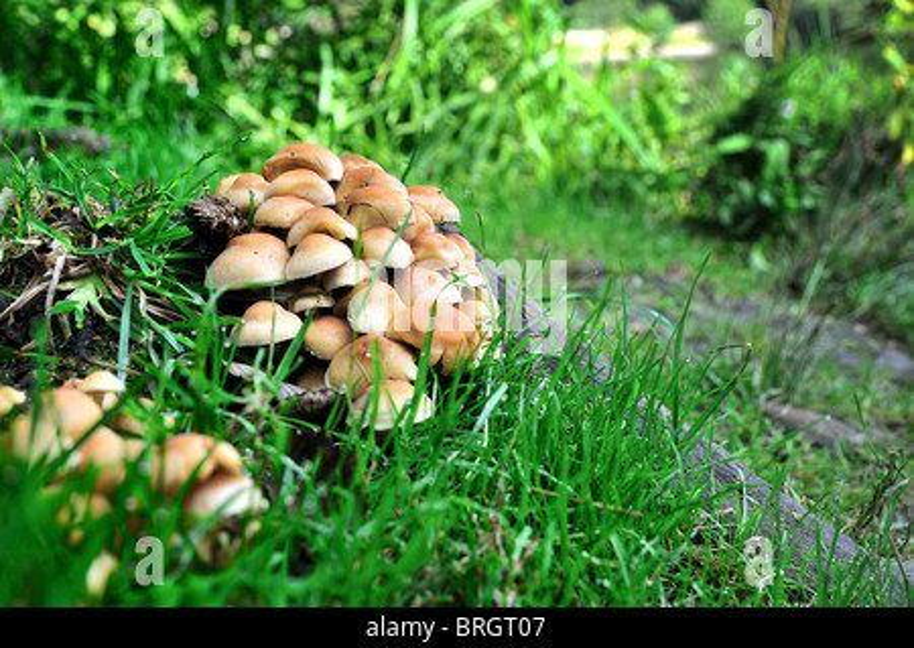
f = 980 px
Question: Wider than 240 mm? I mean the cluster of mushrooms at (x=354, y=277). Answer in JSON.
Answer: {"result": false}

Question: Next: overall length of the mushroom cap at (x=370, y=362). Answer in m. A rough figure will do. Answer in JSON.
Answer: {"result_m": 0.04}

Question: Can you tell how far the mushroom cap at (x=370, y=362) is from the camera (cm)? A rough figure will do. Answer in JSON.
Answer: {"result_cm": 47}

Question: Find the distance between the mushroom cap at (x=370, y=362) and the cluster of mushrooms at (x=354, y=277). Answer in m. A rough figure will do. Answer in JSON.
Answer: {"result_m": 0.05}

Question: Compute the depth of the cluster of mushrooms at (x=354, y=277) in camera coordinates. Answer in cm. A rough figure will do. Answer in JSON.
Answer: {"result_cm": 49}

